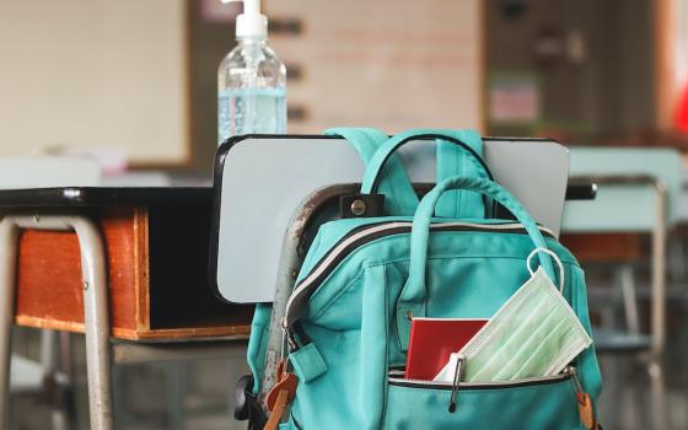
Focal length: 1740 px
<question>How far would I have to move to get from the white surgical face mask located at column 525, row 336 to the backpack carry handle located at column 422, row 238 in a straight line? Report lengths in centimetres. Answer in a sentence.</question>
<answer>The distance is about 15 centimetres.</answer>
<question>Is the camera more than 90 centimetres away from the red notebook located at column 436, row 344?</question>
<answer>yes</answer>
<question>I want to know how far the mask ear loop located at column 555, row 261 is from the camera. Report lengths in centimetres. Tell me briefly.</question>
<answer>186 centimetres or so.</answer>
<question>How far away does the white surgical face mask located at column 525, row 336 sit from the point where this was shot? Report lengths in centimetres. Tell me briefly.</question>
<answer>180 centimetres.</answer>
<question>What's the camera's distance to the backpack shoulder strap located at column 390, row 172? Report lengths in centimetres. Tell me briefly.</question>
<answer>Maybe 188 centimetres.</answer>
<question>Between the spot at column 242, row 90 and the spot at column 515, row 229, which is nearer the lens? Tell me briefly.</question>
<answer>the spot at column 515, row 229</answer>
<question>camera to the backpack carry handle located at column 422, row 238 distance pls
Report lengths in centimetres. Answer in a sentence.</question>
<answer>I'd estimate 177 centimetres.</answer>
